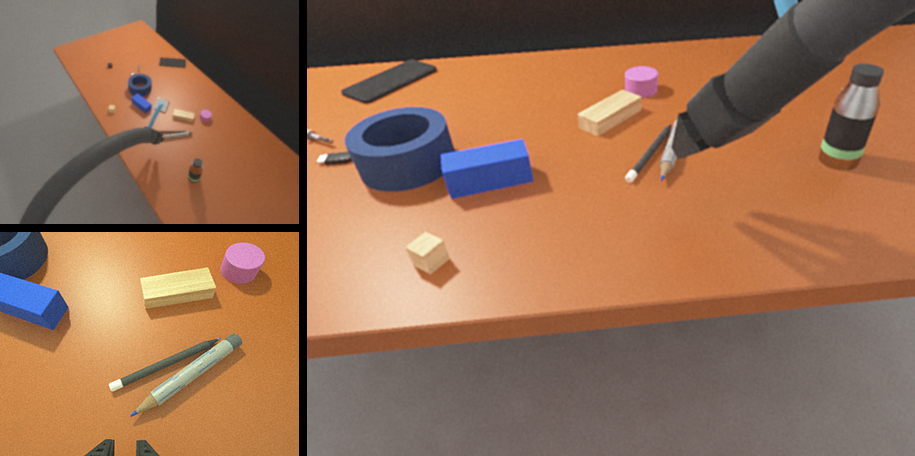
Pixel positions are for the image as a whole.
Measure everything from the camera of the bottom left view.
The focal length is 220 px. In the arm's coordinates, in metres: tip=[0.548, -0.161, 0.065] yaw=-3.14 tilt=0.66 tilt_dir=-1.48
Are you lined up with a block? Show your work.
Block: at (177, 288)
Where the gripper would land if lowered straight down: (133, 448)
Offset right in the image ~ 0.051 m
Offset up in the image ~ 0.178 m
Image right, in the arm's axes = (cos(yaw), sin(yaw)) = (cos(-3.14), sin(-3.14)) = (-1.000, -0.002)
Image up, in the arm's axes = (-sin(yaw), cos(yaw)) = (0.002, -1.000)
Move = offset right * image right + offset up * image up = 0.051 * (-1.000, -0.002) + 0.178 * (0.002, -1.000) = (-0.051, -0.178) m
Goal = tip + move = (0.548, -0.161) + (-0.051, -0.178) = (0.497, -0.339) m
Distance to move = sqrt((-0.051)**2 + (-0.178)**2) = 0.185 m
Lined up (within 0.02 m)? 0.185 >= 0.02, so no
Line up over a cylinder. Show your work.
Cylinder: at (242, 263)
Where the gripper would land if lowered straight down: (133, 448)
Offset right in the image ~ 0.133 m
Offset up in the image ~ 0.210 m
Image right, in the arm's axes = (cos(yaw), sin(yaw)) = (cos(-3.14), sin(-3.14)) = (-1.000, -0.002)
Image up, in the arm's axes = (-sin(yaw), cos(yaw)) = (0.002, -1.000)
Move = offset right * image right + offset up * image up = 0.133 * (-1.000, -0.002) + 0.210 * (0.002, -1.000) = (-0.133, -0.210) m
Goal = tip + move = (0.548, -0.161) + (-0.133, -0.210) = (0.415, -0.371) m
Distance to move = sqrt((-0.133)**2 + (-0.210)**2) = 0.249 m
Lined up before the move (within 0.02 m)? 0.249 >= 0.02, so no
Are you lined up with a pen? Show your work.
Pen: at (161, 365)
Where the gripper would land if lowered straight down: (133, 448)
Offset right in the image ~ 0.029 m
Offset up in the image ~ 0.081 m
Image right, in the arm's axes = (cos(yaw), sin(yaw)) = (cos(-3.14), sin(-3.14)) = (-1.000, -0.002)
Image up, in the arm's axes = (-sin(yaw), cos(yaw)) = (0.002, -1.000)
Move = offset right * image right + offset up * image up = 0.029 * (-1.000, -0.002) + 0.081 * (0.002, -1.000) = (-0.029, -0.081) m
Goal = tip + move = (0.548, -0.161) + (-0.029, -0.081) = (0.519, -0.242) m
Distance to move = sqrt((-0.029)**2 + (-0.081)**2) = 0.086 m
Lined up (within 0.02 m)? 0.086 >= 0.02, so no
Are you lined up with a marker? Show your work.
Marker: at (189, 373)
Where the gripper would land if lowered straight down: (133, 448)
Offset right in the image ~ 0.058 m
Offset up in the image ~ 0.070 m
Image right, in the arm's axes = (cos(yaw), sin(yaw)) = (cos(-3.14), sin(-3.14)) = (-1.000, -0.002)
Image up, in the arm's axes = (-sin(yaw), cos(yaw)) = (0.002, -1.000)
Move = offset right * image right + offset up * image up = 0.058 * (-1.000, -0.002) + 0.070 * (0.002, -1.000) = (-0.058, -0.070) m
Goal = tip + move = (0.548, -0.161) + (-0.058, -0.070) = (0.490, -0.231) m
Distance to move = sqrt((-0.058)**2 + (-0.070)**2) = 0.091 m
Lined up (within 0.02 m)? 0.091 >= 0.02, so no
